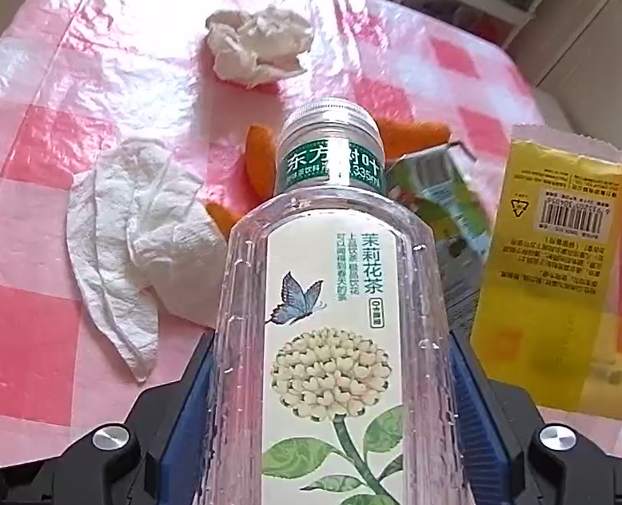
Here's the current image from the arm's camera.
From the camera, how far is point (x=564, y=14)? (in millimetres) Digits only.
967

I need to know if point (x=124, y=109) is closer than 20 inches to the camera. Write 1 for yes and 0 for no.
1

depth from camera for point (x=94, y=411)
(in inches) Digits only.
6.9

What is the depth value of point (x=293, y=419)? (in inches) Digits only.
3.8

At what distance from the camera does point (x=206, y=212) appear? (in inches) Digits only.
9.0

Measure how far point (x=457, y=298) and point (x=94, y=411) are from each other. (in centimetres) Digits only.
17.3

